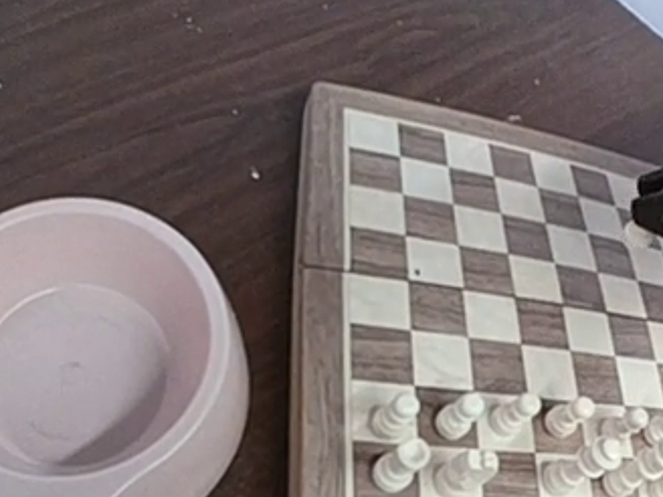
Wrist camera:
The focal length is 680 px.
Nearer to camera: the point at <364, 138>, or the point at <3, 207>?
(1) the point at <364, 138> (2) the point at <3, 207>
2
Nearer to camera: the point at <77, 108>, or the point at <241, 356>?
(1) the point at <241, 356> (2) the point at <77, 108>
1
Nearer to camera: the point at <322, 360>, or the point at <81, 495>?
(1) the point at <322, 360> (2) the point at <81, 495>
2
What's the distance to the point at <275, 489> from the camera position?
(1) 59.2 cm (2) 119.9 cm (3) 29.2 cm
3
